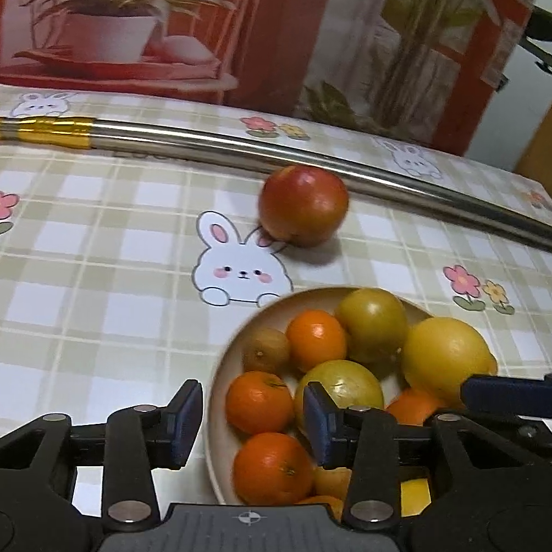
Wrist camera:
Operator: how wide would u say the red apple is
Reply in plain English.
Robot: From the image, the width of the red apple is estimated at 6.5 cm.
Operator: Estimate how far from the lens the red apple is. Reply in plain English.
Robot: The camera sees the red apple at a depth of 28.6 cm.
